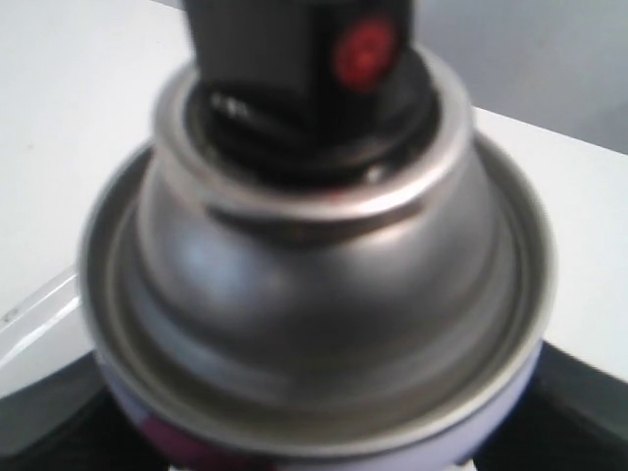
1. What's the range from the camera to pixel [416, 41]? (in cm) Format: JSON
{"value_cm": 47.1}
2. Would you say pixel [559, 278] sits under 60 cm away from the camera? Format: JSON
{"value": true}
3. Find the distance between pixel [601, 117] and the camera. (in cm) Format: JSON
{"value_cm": 42.3}
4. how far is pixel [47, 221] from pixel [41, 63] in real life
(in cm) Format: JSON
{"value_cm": 19.6}
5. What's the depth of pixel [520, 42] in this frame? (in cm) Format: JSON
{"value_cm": 42.5}
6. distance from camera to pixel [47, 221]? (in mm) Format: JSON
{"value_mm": 265}
